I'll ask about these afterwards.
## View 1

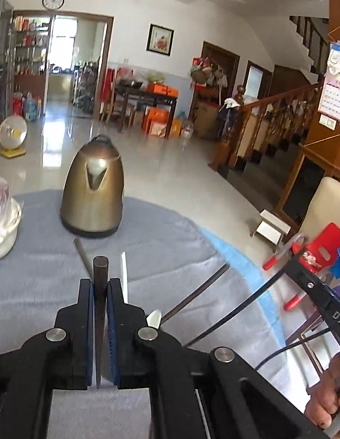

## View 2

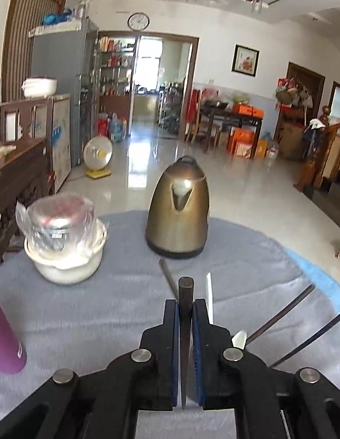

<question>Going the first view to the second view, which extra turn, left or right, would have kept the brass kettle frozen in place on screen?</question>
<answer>right</answer>
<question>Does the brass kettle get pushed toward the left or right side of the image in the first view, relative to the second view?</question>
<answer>left</answer>
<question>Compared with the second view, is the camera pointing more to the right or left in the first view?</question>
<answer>right</answer>
